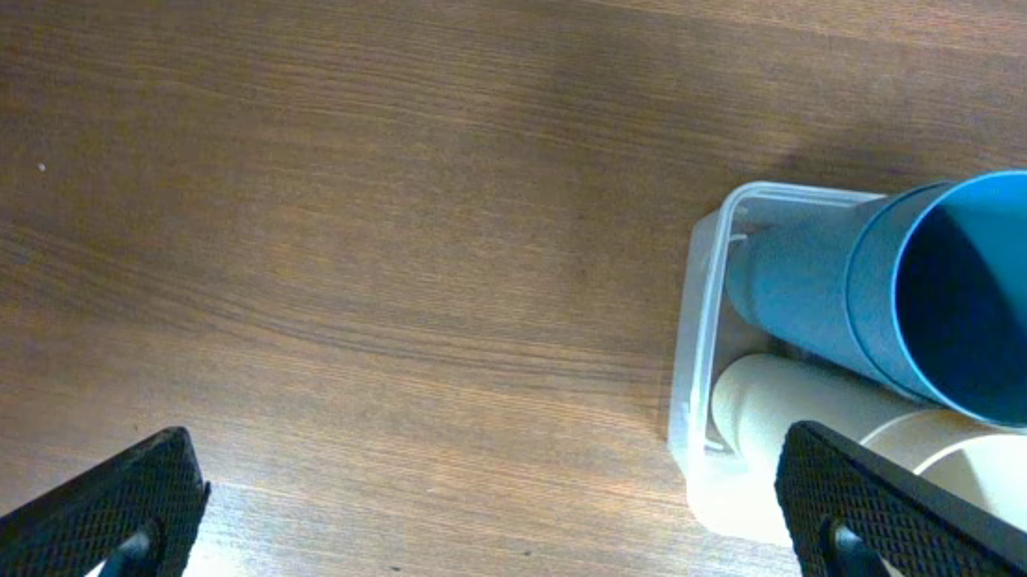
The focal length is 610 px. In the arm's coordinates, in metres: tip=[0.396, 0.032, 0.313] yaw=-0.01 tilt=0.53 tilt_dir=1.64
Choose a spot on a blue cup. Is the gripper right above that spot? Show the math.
Blue cup: pixel (927, 285)
Going straight down, the gripper lands at: (514, 328)
Offset right in the image ≈ 0.205 m
Offset up in the image ≈ 0.031 m
Image right, in the arm's axes = (cos(yaw), sin(yaw)) = (cos(-0.01), sin(-0.01)) = (1.000, -0.010)
Image up, in the arm's axes = (-sin(yaw), cos(yaw)) = (0.010, 1.000)
Move = offset right × image right + offset up × image up = 0.205 × (1.000, -0.010) + 0.031 × (0.010, 1.000) = (0.205, 0.029) m
New position = tip + move = (0.396, 0.032) + (0.205, 0.029) = (0.601, 0.061) m
Distance to move = √(0.205² + 0.029²) = 0.207 m
Lined up (within 0.02 m)? 0.207 ≥ 0.02, so no
